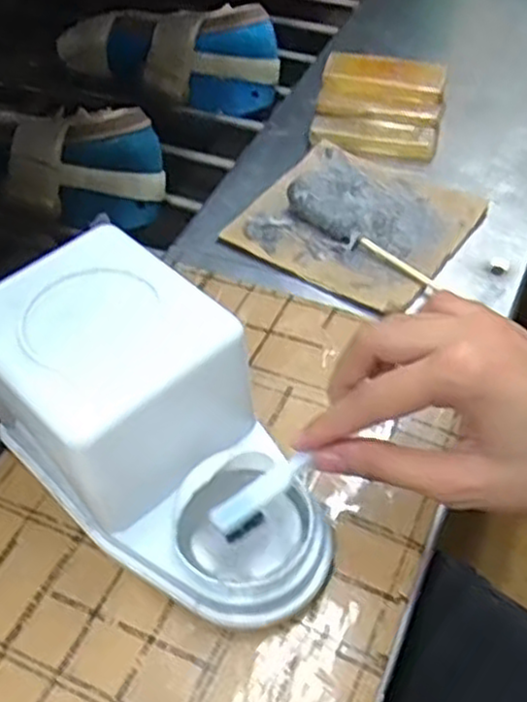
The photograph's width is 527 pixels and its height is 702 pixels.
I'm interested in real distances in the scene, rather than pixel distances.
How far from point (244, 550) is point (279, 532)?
18mm

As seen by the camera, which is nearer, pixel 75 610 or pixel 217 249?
pixel 75 610

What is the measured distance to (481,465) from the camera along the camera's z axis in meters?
0.30

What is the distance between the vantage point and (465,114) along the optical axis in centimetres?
64.9

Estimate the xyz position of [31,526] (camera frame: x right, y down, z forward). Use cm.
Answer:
(-12.1, 9.1, 38.7)

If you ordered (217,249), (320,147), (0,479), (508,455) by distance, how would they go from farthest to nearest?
(320,147), (217,249), (0,479), (508,455)

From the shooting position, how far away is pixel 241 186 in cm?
58.7

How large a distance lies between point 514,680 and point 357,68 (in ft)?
1.55

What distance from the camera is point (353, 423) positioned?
1.033 feet

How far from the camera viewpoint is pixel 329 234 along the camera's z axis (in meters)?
0.53

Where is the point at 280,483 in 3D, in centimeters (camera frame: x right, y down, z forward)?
(0.8, 6.0, 33.6)

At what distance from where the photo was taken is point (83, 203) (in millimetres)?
630

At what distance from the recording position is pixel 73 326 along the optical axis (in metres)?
0.34

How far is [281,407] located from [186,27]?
437 mm

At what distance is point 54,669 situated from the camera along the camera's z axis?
33.6cm

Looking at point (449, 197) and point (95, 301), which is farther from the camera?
point (449, 197)

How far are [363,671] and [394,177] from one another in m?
0.37

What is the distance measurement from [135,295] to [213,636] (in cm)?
16.3

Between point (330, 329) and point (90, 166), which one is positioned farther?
point (90, 166)

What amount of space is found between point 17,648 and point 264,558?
0.12 metres

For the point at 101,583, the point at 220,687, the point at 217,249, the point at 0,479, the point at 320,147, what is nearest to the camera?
the point at 220,687

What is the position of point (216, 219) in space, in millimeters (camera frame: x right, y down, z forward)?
(-34, -97, 560)

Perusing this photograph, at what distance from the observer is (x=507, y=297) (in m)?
0.49
